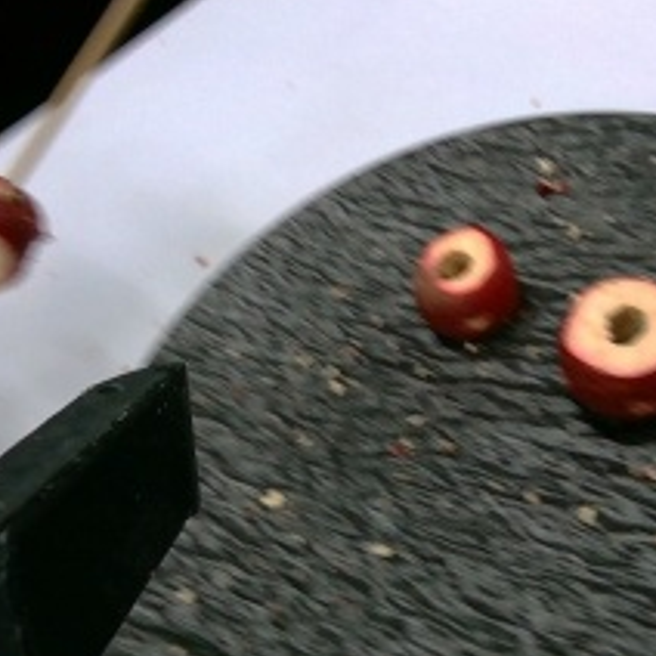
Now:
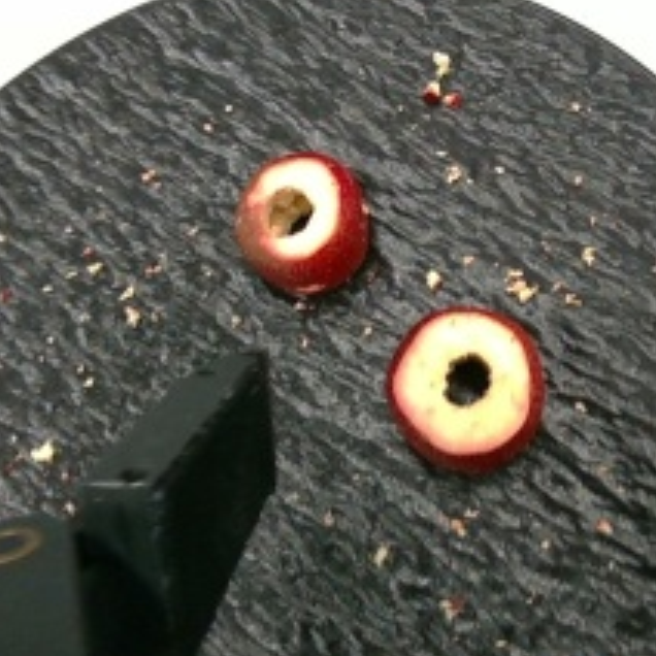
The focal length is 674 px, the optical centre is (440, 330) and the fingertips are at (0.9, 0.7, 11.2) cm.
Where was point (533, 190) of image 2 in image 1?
[643, 226]
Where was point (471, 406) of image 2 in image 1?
[635, 344]
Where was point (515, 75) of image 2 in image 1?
[607, 161]
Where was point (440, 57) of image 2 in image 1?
[545, 164]
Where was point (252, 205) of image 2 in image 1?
[425, 267]
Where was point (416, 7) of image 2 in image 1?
[519, 142]
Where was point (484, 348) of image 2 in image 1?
[633, 299]
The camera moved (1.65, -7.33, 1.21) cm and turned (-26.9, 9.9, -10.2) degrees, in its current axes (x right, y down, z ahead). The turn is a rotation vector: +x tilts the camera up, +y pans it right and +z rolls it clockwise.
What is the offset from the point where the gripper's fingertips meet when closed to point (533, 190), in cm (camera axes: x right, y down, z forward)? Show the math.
Same point in image 1: (643, 226)
Lens distortion: small
With the camera's turn undone = (643, 226) rotated by (26.9, -9.9, 10.2) degrees = (595, -102)
Parallax in y = -102 − 190 = -292 px
Pixels from centre = -102 − 330 = -432 px
Depth = (focal length × move down − pixels from centre × move ahead) ÷ parallax = (674 × (-7.33) − (-432) × 1.21) ÷ (-292) = (-4940.42 − (-522.72)) ÷ (-292) = -4417.7 ÷ (-292) = 15.1 cm
Right of the camera = (x − centre x) × depth ÷ focal length = (533 − 440) × 15.1 ÷ 674 = 2.1 cm
Down from the camera = (y − centre y) × depth ÷ focal length = (190 − 330) × 15.1 ÷ 674 = -3.1 cm
From the fingertips = (right, down, depth) − fingertips = (2.1, -3.1, 15.1) − (0.9, 0.7, 11.2) = (1.2, -3.8, 3.9) cm
Between the fingers? no
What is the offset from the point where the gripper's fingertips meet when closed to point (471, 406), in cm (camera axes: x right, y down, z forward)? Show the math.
Same point in image 1: (635, 344)
Lens distortion: small
With the camera's turn undone = (635, 344) rotated by (26.9, -9.9, 10.2) degrees = (548, 40)
Parallax in y = 40 − 406 = -366 px
Pixels from centre = 40 − 330 = -290 px
Depth = (focal length × move down − pixels from centre × move ahead) ÷ parallax = (674 × (-7.33) − (-290) × 1.21) ÷ (-366) = (-4940.42 − (-350.9)) ÷ (-366) = -4589.52 ÷ (-366) = 12.5 cm
Right of the camera = (x − centre x) × depth ÷ focal length = (471 − 440) × 12.5 ÷ 674 = 0.6 cm
Down from the camera = (y − centre y) × depth ÷ focal length = (406 − 330) × 12.5 ÷ 674 = 1.4 cm
From the fingertips = (right, down, depth) − fingertips = (0.6, 1.4, 12.5) − (0.9, 0.7, 11.2) = (-0.3, 0.7, 1.3) cm
Between the fingers? maybe
